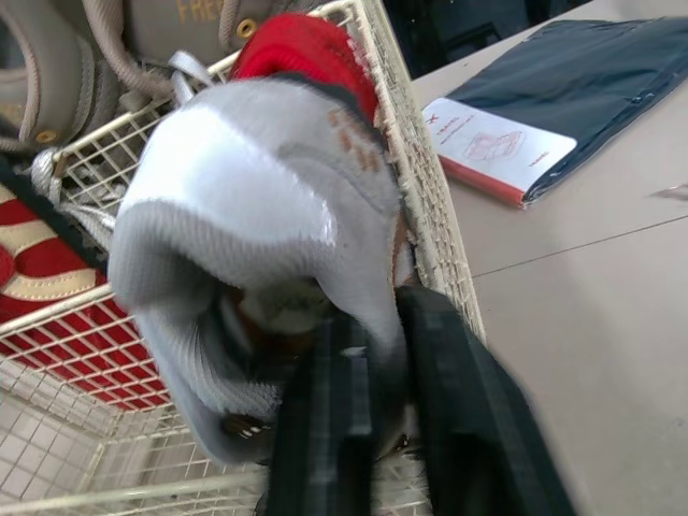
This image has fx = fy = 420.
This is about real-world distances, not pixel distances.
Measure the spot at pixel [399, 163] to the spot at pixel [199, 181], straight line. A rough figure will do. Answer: ~71 mm
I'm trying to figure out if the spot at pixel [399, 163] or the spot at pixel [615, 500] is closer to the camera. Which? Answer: The spot at pixel [399, 163], by the look of it.
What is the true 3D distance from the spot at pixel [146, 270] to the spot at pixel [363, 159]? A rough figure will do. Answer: About 44 mm, straight-line.
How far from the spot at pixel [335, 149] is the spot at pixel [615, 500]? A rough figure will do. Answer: Around 175 mm, point to point.
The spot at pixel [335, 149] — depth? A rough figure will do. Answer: 77 mm, roughly.
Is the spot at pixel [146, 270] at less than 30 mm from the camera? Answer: No.
